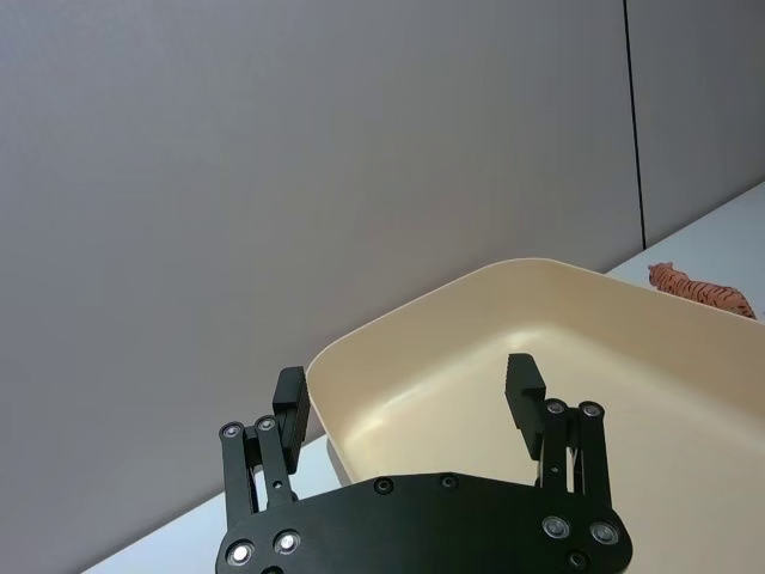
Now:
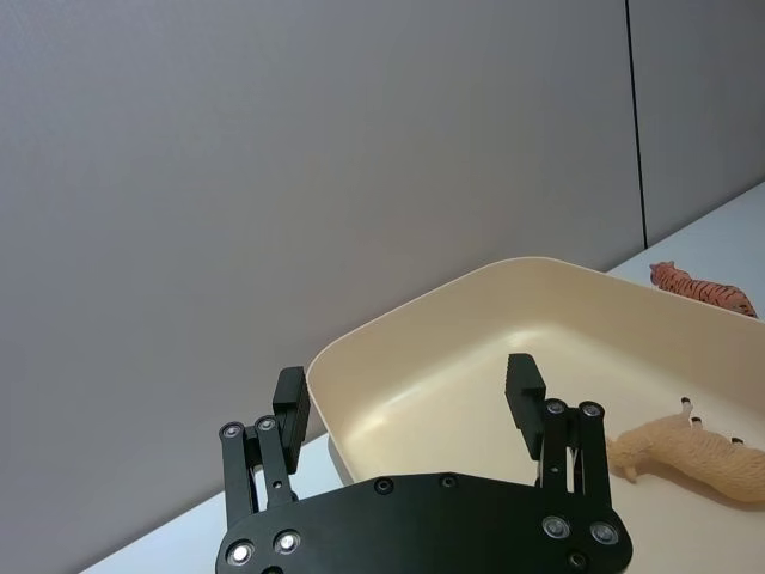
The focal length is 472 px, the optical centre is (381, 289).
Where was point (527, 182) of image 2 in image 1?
[527, 183]
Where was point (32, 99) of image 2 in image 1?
[33, 100]
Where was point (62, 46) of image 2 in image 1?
[63, 46]
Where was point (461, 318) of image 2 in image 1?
[461, 319]
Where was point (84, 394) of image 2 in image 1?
[84, 394]
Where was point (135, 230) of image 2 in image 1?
[135, 231]
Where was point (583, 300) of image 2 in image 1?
[583, 301]
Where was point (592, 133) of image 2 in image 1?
[591, 134]
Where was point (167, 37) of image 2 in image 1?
[168, 38]
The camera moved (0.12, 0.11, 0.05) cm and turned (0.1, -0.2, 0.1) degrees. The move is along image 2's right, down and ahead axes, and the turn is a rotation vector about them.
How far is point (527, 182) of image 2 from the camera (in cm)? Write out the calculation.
Same point in image 1: (527, 183)
Lens distortion: small
Corrected for the turn = (527, 183) rotated by (-0.1, 0.2, -0.1) degrees = (529, 183)
Parallax in x = 529 - 527 = 2 px, too small to triangulate
Estimated depth ≈ 45.5 cm
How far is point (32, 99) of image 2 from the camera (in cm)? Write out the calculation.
Same point in image 1: (33, 100)
Lens distortion: small
Corrected for the turn = (33, 100) rotated by (-0.1, 0.2, -0.1) degrees = (35, 102)
Parallax in x = 35 - 32 = 3 px, too small to triangulate
Estimated depth ≈ 26.0 cm
